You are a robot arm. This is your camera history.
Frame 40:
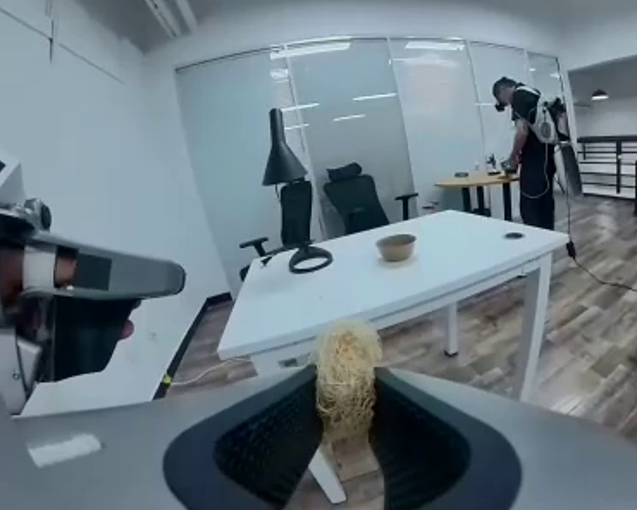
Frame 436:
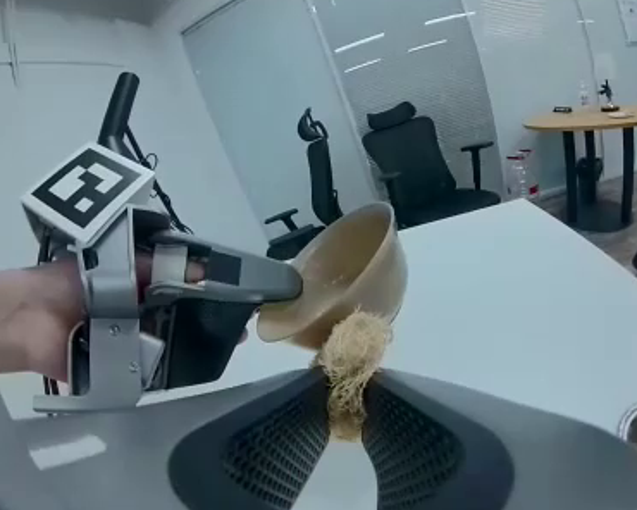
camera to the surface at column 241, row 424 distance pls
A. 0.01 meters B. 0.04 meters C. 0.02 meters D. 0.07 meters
D. 0.07 meters

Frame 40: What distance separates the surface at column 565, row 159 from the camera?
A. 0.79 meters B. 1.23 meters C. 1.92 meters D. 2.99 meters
B. 1.23 meters

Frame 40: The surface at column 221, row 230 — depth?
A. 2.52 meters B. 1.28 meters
A. 2.52 meters

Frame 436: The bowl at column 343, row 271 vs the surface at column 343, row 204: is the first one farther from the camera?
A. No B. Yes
A. No

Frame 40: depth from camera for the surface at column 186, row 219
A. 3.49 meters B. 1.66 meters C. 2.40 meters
C. 2.40 meters

